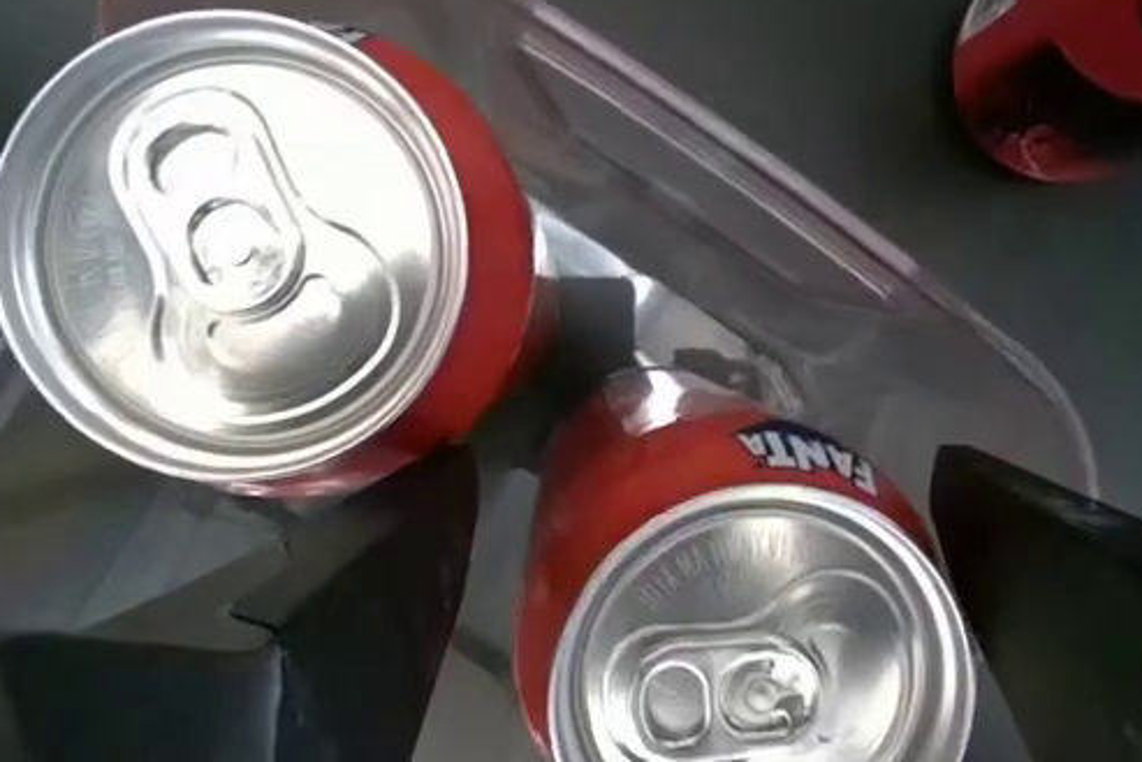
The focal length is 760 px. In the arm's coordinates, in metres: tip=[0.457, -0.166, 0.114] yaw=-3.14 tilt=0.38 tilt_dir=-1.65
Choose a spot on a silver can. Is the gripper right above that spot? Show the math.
Silver can: pixel (767, 647)
Spot straight below the gripper: (707, 475)
Error right in the picture ≈ 0.004 m
Error up in the picture ≈ -0.017 m
Picture right, in the arm's axes = (cos(yaw), sin(yaw)) = (cos(-3.14), sin(-3.14)) = (-1.000, -0.002)
Picture up, in the arm's axes = (-sin(yaw), cos(yaw)) = (0.002, -1.000)
Move = error right × picture right + error up × picture up = 0.004 × (-1.000, -0.002) + (-0.017) × (0.002, -1.000) = (-0.004, 0.017) m
Target = tip + move = (0.457, -0.166) + (-0.004, 0.017) = (0.453, -0.149) m
Length of the move = √((-0.004)² + 0.017²) = 0.017 m
Lined up (within 0.02 m)? 0.017 < 0.02, so yes
